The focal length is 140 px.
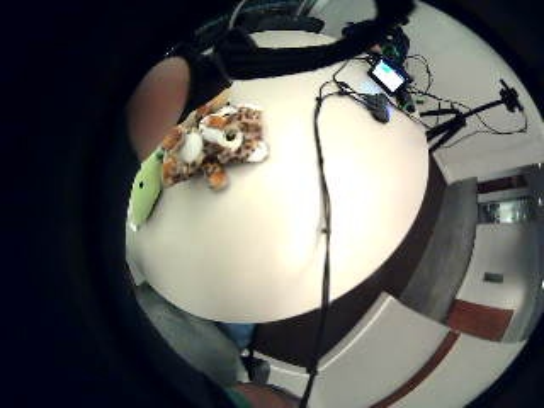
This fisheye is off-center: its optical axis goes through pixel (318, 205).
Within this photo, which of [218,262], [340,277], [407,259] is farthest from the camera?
[407,259]

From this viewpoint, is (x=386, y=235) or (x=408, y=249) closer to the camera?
(x=386, y=235)

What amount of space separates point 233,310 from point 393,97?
2.359 ft

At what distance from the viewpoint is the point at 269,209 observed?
0.658ft

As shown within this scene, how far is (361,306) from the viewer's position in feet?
3.941

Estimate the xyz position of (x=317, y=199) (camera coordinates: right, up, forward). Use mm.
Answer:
(-3, 9, 223)

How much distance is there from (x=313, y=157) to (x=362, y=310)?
1648 mm

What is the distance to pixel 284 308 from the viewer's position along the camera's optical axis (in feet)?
0.603

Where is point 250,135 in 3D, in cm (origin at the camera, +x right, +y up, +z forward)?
(-9.6, 9.9, 16.4)

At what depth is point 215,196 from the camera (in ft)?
0.590

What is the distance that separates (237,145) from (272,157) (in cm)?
7.4

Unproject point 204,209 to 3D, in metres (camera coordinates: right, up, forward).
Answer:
(-0.181, -0.007, 0.172)

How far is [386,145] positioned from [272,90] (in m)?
0.288

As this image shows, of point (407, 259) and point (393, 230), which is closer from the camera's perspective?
point (393, 230)

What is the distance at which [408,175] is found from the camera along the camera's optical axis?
0.291 m

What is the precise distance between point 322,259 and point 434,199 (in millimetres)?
2119

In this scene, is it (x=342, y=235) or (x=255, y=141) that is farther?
(x=342, y=235)

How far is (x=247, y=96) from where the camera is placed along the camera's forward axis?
207 mm

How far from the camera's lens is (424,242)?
4.640ft

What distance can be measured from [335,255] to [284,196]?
4.97 inches

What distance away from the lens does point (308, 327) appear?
3.450 ft

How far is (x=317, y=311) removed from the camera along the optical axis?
1.114 metres

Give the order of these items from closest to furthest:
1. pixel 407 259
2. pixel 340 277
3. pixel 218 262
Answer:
1. pixel 218 262
2. pixel 340 277
3. pixel 407 259
